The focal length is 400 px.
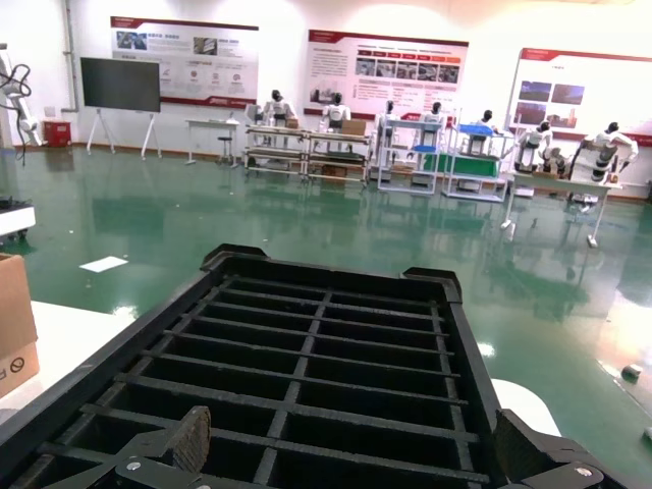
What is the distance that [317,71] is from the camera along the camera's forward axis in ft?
19.95

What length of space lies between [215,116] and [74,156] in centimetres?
226.2

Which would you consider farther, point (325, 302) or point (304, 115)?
point (304, 115)

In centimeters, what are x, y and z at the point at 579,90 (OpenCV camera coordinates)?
(353.4, -221.2, 555.8)

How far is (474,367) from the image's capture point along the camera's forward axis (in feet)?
1.20

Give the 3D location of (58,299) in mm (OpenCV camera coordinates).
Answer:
(-1492, 287, 2187)

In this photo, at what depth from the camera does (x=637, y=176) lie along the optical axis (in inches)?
228.42

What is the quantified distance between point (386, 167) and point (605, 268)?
322.4 centimetres

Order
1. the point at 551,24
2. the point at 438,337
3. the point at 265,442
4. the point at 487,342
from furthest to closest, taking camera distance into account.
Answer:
1. the point at 551,24
2. the point at 487,342
3. the point at 438,337
4. the point at 265,442

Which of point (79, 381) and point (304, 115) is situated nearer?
point (79, 381)

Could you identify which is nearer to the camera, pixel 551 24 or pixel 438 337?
pixel 438 337

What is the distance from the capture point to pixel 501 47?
5.65 metres

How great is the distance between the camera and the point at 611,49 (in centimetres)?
540.4

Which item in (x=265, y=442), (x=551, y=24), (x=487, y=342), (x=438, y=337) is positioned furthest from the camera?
(x=551, y=24)

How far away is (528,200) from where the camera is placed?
6.01m

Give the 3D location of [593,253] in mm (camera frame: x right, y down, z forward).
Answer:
(2654, 60, 3956)

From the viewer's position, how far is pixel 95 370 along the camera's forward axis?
32.0 cm

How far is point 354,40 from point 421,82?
1.18 m

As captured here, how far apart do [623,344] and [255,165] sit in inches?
204.70

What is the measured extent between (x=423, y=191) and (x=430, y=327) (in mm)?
5675

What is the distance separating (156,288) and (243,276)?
6.790ft

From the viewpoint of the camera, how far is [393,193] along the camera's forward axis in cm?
572.8

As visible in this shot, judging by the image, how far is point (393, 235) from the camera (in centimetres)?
387.4
